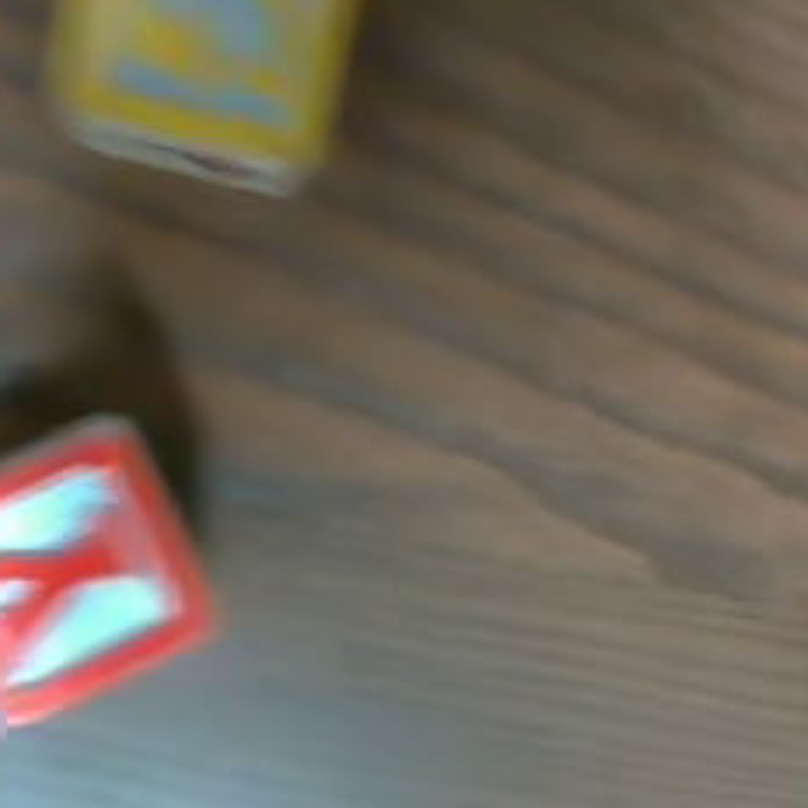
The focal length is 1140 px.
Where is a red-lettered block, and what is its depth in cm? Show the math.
Location: (47, 557)
Edge pixels: (1, 467), (109, 683)
Size in the image = √((109 − 1)² + (683 − 467)²) = 241 px
Physical size ≈ 3.0 cm
Depth = focal length × physical size ÷ size in the image = 1140 × 3.0 ÷ 241 = 14.2 cm
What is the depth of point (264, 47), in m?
0.14
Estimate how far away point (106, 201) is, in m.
0.16
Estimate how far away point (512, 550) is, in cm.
18.9
